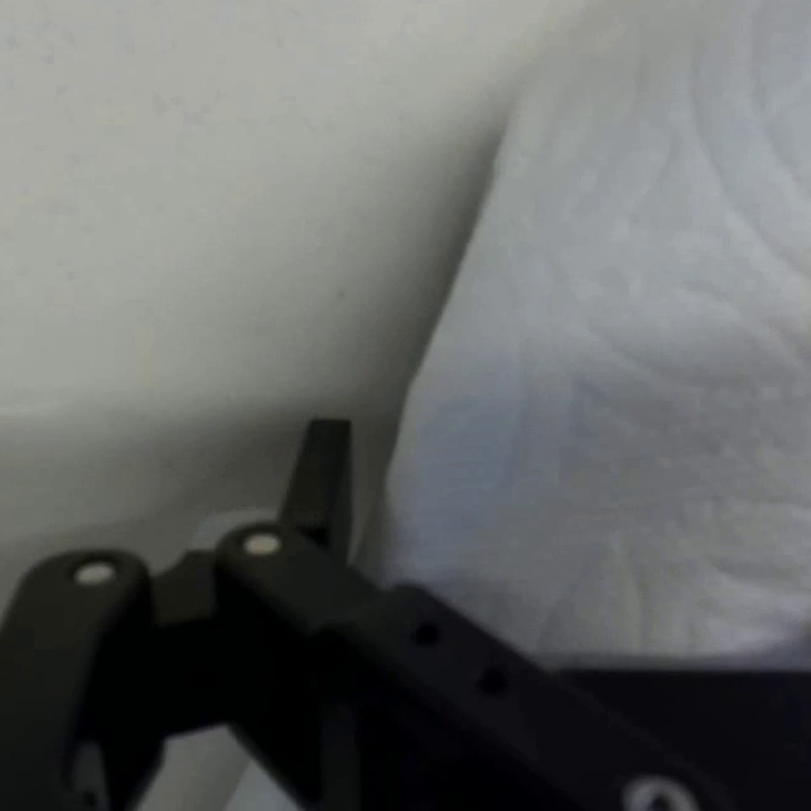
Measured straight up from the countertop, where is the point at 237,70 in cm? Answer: About 0.0 cm.
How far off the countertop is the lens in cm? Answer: About 14.1 cm.
